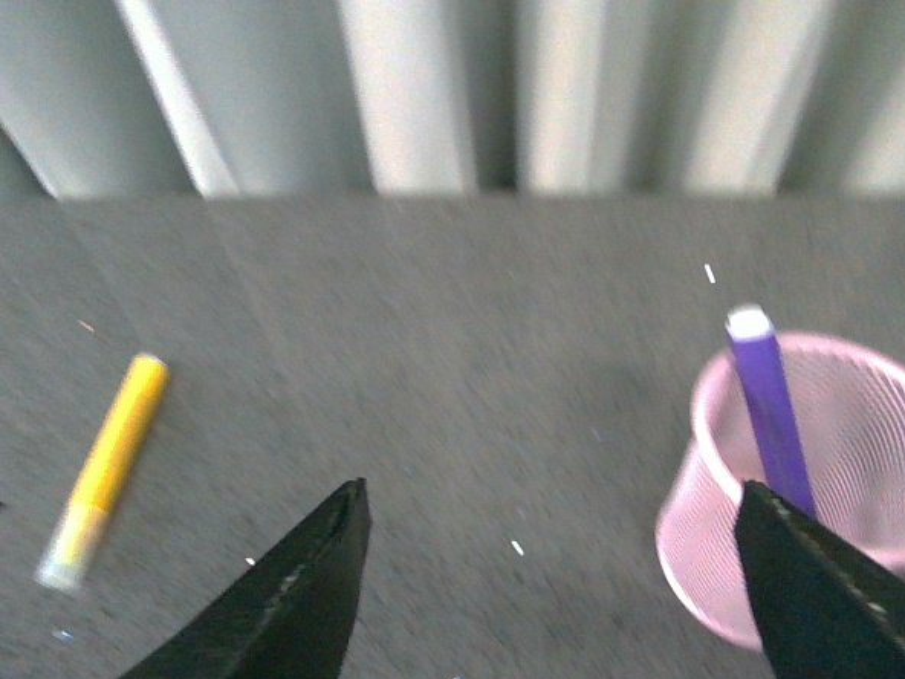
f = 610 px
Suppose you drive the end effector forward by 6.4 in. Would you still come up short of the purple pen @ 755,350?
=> Nope
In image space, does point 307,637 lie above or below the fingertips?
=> Below
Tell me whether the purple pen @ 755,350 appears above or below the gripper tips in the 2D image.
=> Above
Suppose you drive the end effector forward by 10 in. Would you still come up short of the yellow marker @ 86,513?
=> Nope
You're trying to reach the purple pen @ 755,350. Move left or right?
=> Right
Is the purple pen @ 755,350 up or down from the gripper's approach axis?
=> Down
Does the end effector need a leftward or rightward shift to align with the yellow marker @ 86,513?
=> Left
